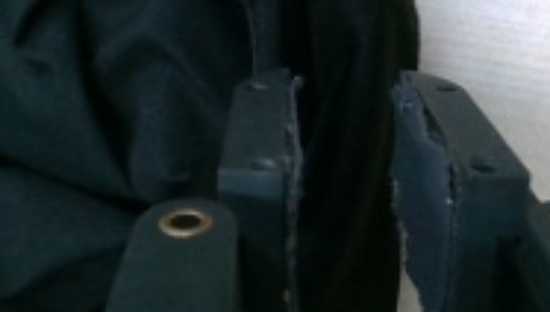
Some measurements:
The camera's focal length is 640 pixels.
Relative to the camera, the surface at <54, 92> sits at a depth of 0.141 metres.
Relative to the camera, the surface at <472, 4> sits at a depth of 0.169 metres.
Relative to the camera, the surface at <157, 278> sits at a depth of 0.064 metres.
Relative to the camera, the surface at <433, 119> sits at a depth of 0.084 metres.
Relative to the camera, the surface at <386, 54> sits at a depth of 0.108 metres.
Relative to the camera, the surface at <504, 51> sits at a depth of 0.164 metres.
